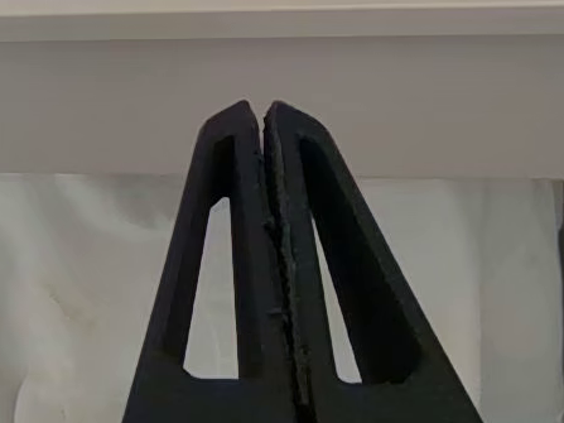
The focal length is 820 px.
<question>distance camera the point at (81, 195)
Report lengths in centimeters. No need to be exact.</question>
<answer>57 cm</answer>
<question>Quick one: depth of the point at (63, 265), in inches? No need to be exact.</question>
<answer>24 in</answer>
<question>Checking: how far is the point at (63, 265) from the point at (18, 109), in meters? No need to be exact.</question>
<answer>0.25 m</answer>
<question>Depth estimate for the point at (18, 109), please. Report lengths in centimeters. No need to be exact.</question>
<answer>39 cm</answer>
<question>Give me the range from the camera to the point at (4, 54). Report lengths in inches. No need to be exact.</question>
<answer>14 in</answer>
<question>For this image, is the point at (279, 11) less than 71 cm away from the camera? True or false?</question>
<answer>true</answer>
